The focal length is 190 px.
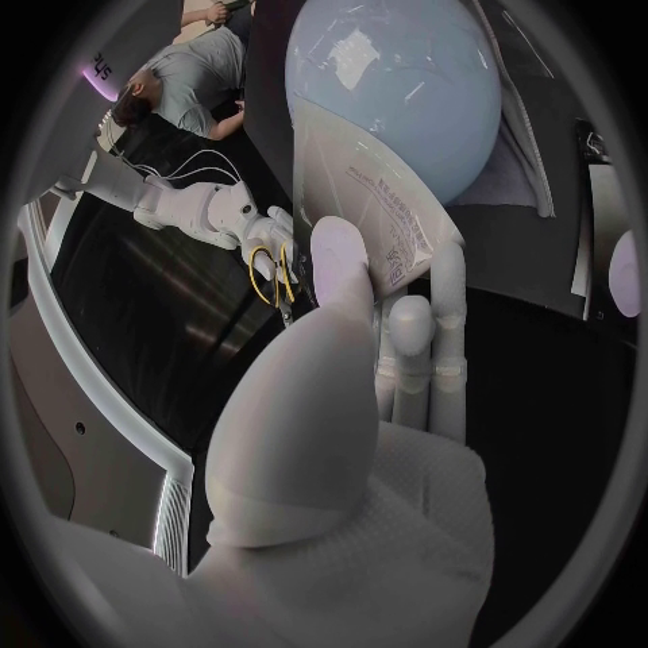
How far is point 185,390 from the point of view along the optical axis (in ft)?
3.00

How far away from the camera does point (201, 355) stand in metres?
0.96

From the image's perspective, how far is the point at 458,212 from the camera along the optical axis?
0.714ft

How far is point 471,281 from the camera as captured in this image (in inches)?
10.66

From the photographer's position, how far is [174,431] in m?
0.88

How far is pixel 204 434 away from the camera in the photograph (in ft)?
3.27

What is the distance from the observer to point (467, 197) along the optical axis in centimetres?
19.0

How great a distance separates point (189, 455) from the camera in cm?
91.6

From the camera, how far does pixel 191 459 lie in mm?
908
